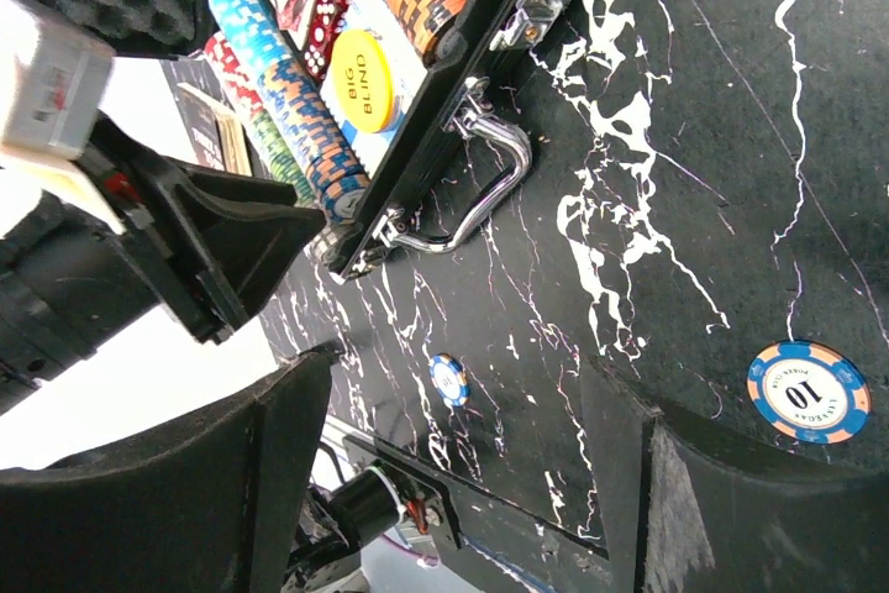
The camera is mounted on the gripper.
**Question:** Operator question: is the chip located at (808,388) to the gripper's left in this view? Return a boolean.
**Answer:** False

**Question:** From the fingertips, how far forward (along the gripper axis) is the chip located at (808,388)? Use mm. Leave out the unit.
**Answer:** 15

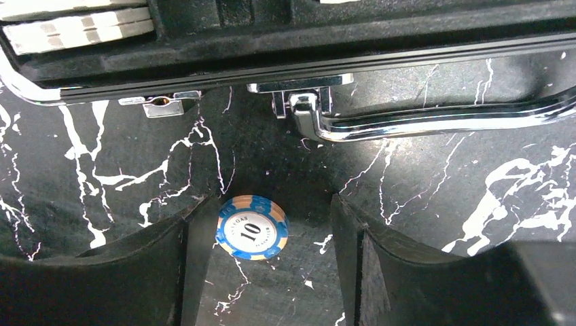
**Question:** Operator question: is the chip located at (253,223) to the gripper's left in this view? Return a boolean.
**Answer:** True

